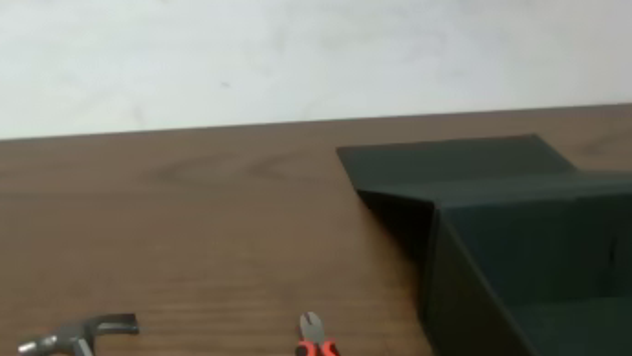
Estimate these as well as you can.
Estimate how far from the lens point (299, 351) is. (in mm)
That's 327 mm.
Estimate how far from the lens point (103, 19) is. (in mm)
That's 544 mm.
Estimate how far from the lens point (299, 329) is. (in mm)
That's 350 mm.
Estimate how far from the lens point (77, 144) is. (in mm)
That's 571 mm.
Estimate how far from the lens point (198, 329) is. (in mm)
That's 348 mm.
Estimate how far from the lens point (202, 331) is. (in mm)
That's 348 mm.
